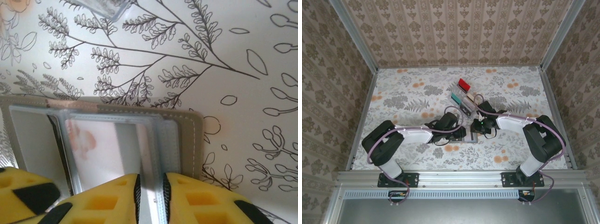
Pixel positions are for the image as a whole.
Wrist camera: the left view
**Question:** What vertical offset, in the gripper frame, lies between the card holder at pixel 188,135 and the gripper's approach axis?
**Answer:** Up: 2.5 cm.

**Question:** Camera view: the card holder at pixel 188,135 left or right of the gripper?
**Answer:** Right.

